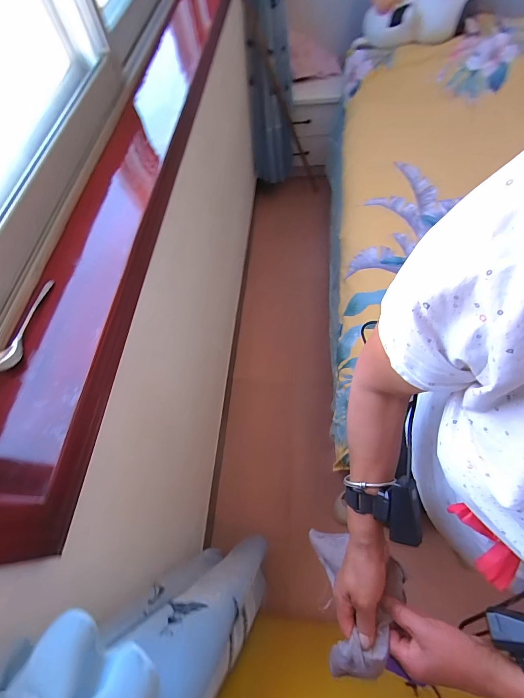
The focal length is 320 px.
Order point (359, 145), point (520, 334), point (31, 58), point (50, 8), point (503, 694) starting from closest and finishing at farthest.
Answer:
point (520, 334) < point (503, 694) < point (50, 8) < point (31, 58) < point (359, 145)

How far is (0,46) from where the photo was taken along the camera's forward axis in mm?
658

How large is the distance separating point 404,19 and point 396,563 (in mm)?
1674

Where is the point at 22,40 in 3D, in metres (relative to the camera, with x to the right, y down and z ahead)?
(-0.490, -0.628, 0.647)

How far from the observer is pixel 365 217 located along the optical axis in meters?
1.088

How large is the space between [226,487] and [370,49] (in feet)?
6.174

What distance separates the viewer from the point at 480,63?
3.987 ft

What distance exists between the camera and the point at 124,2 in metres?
1.073

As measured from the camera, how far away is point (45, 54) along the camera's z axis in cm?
66.3

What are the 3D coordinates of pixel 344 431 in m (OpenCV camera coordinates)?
(0.220, 0.226, 0.847)

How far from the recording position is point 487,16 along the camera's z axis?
1080 mm

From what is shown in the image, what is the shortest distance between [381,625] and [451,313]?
402 mm

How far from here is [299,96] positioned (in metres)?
1.537

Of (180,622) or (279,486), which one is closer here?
(180,622)

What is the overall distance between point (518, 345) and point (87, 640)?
389mm

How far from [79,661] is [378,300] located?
3.066 feet

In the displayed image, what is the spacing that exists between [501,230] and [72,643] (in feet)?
1.373

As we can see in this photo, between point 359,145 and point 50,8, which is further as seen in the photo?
point 359,145

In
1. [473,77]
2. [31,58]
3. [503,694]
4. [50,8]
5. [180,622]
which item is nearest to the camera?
[503,694]

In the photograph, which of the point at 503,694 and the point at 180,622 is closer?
the point at 503,694

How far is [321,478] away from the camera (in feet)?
4.727

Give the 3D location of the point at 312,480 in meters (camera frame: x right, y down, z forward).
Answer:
(0.233, 0.609, 1.441)

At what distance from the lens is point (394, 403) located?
37.5cm
